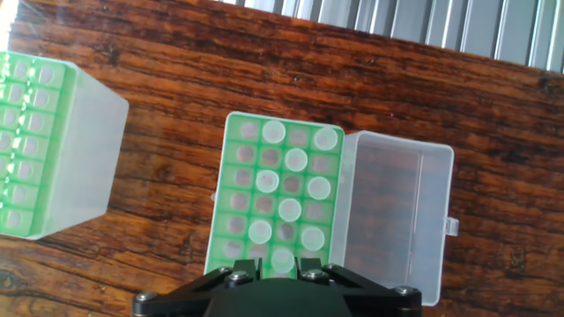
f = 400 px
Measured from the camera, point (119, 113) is 38.5cm away.
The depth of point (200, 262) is 40.5cm.
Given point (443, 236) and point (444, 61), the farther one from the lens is point (444, 61).
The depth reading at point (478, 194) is 42.5cm.
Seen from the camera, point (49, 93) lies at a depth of 27.5cm.
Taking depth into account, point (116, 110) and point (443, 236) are 30.9cm apart.
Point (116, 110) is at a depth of 37.5cm.
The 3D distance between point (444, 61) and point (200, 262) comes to 33.4cm.
